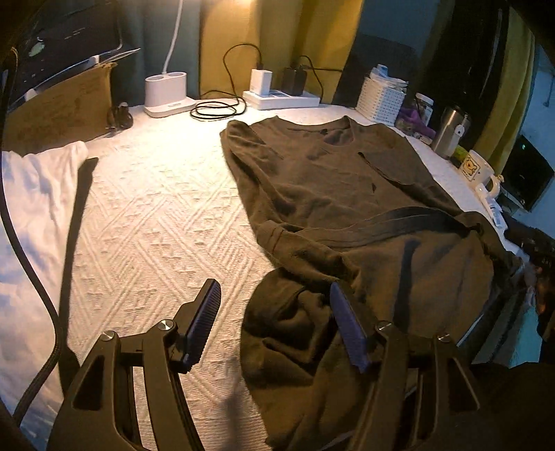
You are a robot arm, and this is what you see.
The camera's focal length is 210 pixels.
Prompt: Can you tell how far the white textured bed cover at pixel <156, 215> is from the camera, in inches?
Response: 7.1

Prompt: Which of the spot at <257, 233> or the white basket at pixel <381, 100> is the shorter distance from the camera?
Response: spot at <257, 233>

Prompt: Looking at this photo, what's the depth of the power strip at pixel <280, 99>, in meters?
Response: 0.404

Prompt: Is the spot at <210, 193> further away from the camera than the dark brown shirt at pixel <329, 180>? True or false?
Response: False.

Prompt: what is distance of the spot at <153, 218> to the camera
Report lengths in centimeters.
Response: 17.7

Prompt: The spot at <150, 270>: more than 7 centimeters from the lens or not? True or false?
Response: True.

